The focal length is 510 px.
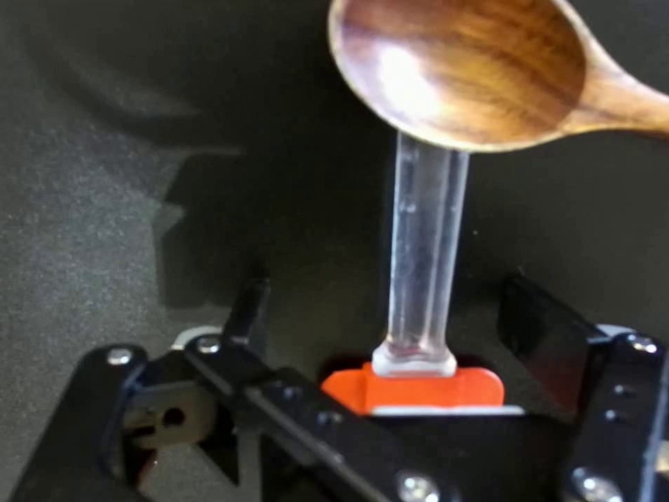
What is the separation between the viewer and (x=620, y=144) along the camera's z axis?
15.0 centimetres

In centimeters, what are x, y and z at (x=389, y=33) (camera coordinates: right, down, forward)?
(1.2, -4.9, 11.7)

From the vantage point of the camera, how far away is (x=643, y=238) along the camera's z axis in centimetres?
16.0

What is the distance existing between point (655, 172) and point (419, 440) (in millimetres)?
114

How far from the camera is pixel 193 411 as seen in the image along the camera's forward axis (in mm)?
113

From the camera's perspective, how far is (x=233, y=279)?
154 millimetres

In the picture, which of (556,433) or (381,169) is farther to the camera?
(381,169)

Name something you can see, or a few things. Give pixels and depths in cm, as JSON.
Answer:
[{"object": "red-headed spatula", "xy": [421, 278], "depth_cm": 15.4}]

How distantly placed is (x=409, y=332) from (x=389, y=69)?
3.14 inches

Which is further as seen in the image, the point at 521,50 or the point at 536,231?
the point at 536,231

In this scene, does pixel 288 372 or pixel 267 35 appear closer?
pixel 288 372

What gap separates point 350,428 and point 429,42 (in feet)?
0.28

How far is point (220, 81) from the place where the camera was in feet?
0.45

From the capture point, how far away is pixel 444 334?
0.543 feet

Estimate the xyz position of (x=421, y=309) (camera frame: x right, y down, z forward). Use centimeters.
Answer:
(2.6, 1.8, 15.8)

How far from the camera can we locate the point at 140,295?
15.4 centimetres

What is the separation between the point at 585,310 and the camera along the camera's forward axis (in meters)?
0.17

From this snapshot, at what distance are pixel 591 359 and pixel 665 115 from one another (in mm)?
71
